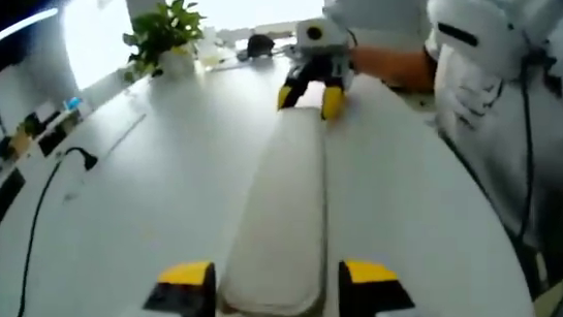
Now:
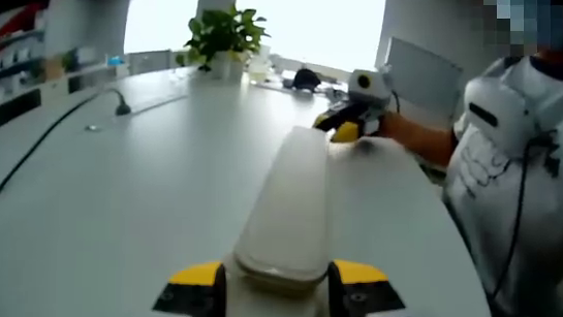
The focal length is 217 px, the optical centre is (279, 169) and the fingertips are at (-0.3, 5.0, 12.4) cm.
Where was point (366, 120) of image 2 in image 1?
[341, 75]
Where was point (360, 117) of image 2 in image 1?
[332, 74]
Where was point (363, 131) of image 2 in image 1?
[344, 90]
